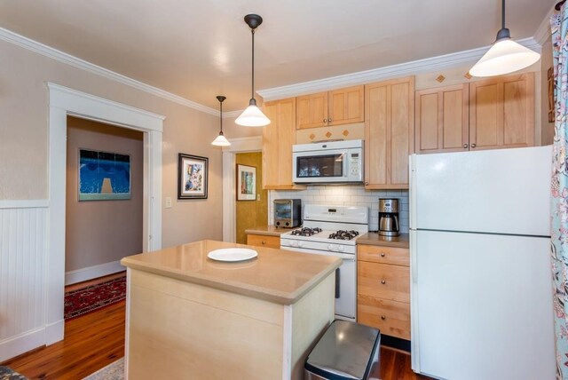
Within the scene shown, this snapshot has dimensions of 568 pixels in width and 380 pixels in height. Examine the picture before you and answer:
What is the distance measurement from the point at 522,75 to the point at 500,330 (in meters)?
1.96

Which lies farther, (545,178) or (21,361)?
(21,361)

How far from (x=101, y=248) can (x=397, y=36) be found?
4621 mm

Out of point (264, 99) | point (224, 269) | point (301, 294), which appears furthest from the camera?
point (264, 99)

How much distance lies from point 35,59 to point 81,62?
329mm

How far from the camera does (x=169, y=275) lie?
1438 millimetres

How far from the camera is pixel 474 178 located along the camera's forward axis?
1.82m

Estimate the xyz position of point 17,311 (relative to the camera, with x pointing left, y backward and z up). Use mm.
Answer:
(2094, -2188, -951)

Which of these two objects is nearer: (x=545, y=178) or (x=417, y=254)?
(x=545, y=178)

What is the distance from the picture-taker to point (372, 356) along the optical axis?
4.03 ft

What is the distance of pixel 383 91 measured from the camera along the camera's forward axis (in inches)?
106

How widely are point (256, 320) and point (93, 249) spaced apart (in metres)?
3.93

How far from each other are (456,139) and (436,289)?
1.31 metres

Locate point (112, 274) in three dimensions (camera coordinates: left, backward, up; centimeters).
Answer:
(265, -430, -131)

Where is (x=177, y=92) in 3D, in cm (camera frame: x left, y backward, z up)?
(130, -338, 118)

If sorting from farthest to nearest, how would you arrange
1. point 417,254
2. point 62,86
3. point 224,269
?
point 62,86 → point 417,254 → point 224,269

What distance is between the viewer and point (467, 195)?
6.05ft

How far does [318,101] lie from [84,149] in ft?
10.9

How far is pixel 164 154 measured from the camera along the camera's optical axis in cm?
338

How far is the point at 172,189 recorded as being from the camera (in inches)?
137

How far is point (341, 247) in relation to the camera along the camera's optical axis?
251 centimetres

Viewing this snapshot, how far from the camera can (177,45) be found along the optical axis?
2285 mm
